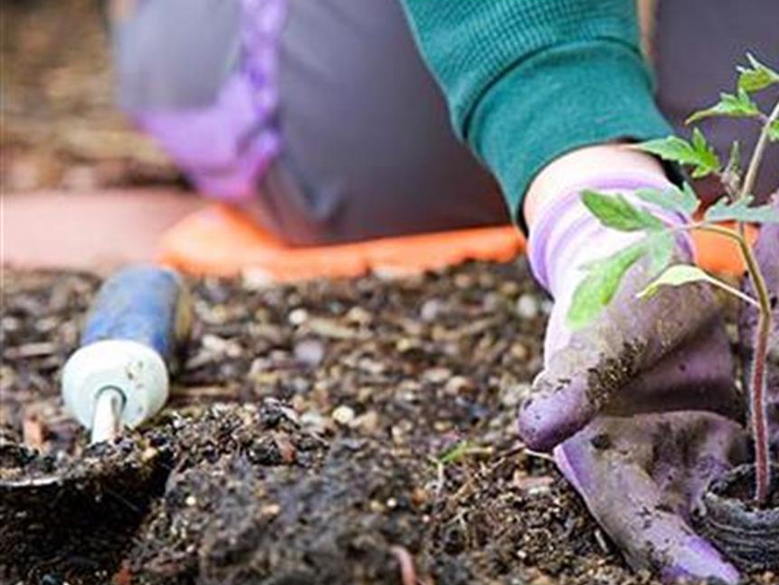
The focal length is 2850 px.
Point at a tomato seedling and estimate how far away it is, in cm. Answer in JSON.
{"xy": [724, 215], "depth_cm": 99.6}
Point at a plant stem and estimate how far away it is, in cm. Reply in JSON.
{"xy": [764, 314], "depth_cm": 102.7}
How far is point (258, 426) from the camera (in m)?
1.06
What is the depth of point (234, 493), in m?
0.98
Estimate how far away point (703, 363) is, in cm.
116.3
